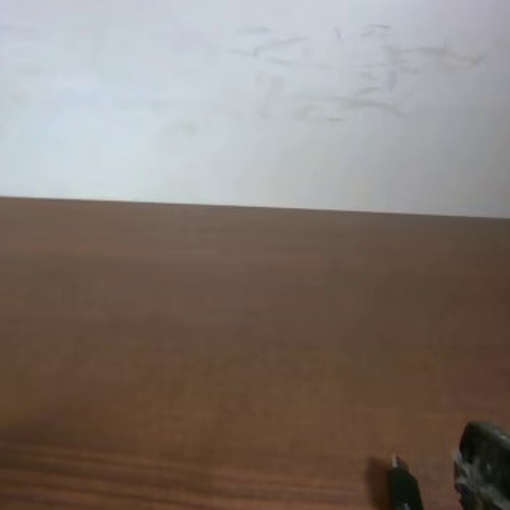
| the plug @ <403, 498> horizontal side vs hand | right |
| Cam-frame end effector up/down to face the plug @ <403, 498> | down |
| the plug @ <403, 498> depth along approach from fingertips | 11.2 cm |
